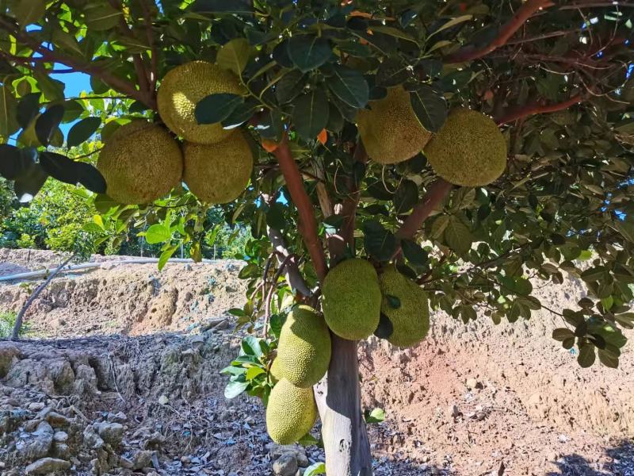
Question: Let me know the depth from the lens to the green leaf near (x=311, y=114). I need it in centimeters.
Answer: Roughly 226 centimeters from the viewpoint.

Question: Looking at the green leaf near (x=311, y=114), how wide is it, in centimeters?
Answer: It's about 12 centimeters across.

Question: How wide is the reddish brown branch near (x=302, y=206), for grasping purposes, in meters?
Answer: Probably around 0.07 meters.

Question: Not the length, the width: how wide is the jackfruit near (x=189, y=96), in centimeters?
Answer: 30 centimeters wide.

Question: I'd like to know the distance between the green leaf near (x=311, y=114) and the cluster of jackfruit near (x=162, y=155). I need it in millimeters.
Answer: That's roughly 626 millimeters.

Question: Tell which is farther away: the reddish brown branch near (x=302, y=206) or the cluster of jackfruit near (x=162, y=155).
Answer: The reddish brown branch, it's more distant.

